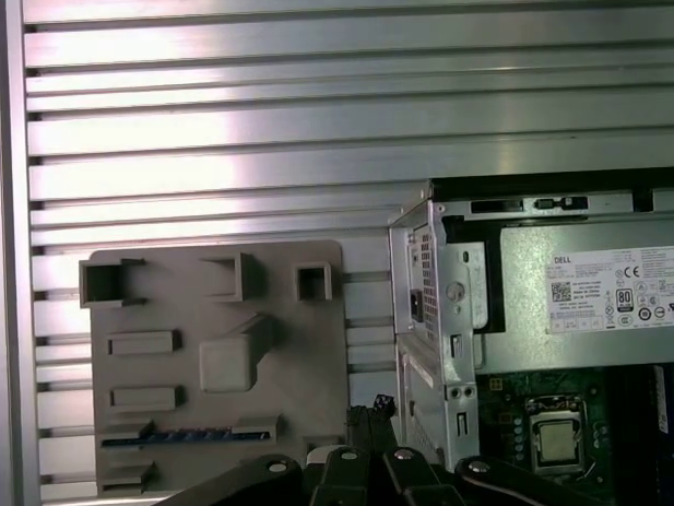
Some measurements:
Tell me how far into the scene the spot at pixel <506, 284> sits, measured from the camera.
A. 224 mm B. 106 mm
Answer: A.
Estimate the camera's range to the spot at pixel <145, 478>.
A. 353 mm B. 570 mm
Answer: A.
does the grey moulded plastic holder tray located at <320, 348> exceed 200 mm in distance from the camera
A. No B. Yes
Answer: B.
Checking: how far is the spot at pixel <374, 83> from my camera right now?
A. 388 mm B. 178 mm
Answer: A.
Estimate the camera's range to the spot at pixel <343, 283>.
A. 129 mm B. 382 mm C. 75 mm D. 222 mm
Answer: B.
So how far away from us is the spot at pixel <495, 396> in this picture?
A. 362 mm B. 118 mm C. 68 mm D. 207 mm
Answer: A.
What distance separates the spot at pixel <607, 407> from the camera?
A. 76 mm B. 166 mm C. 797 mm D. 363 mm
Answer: D.
